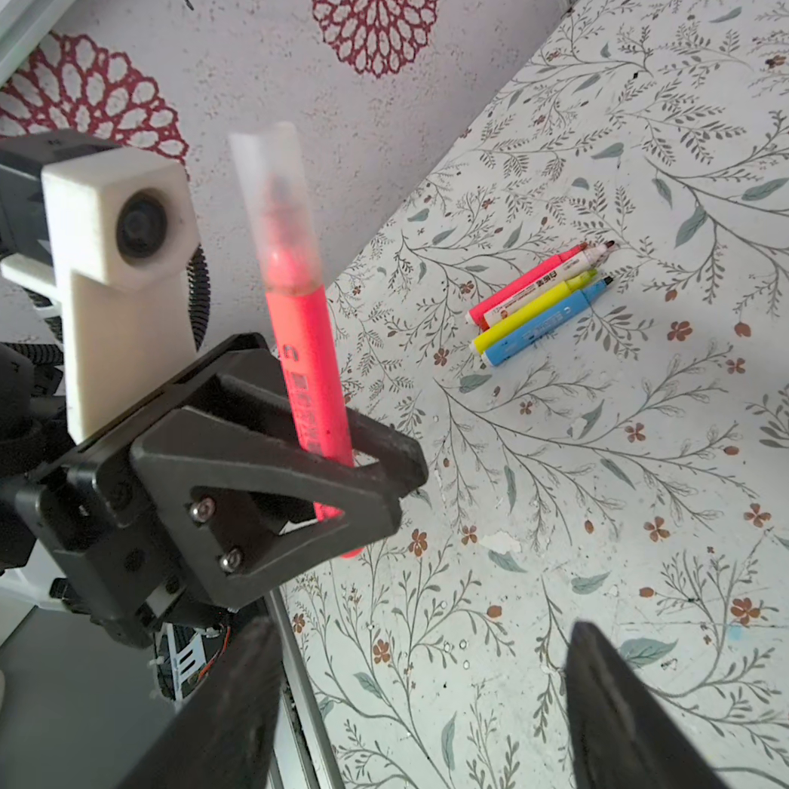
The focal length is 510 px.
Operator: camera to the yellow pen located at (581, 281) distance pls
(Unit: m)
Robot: 0.427
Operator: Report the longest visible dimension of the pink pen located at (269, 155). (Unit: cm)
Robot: 8.1
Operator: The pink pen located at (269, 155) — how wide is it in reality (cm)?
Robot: 1.4
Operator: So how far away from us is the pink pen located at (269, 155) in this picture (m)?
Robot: 0.109
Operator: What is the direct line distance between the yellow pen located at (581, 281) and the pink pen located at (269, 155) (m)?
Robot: 0.359
